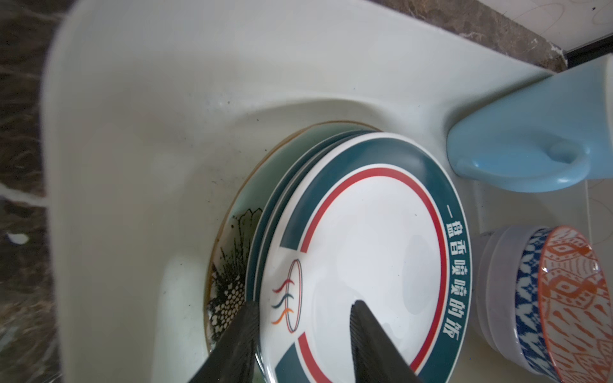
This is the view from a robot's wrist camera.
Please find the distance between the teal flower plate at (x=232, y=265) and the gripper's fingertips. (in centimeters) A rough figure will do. About 5 centimeters
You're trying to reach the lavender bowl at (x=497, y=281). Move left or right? Right
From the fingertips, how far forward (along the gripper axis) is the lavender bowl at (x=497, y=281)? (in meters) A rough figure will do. About 0.06 meters
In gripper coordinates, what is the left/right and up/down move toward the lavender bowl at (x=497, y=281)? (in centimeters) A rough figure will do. Right by 16 centimeters and down by 5 centimeters
